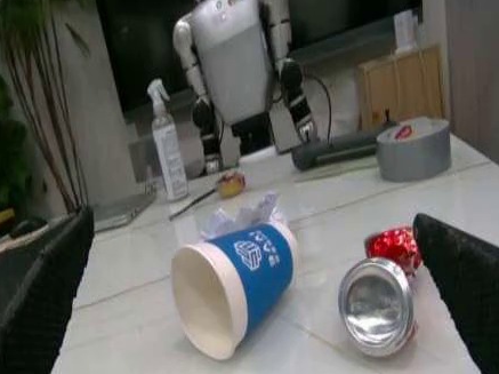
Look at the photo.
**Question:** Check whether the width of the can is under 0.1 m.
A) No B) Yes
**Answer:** B) Yes

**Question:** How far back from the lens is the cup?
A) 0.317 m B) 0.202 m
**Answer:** A) 0.317 m

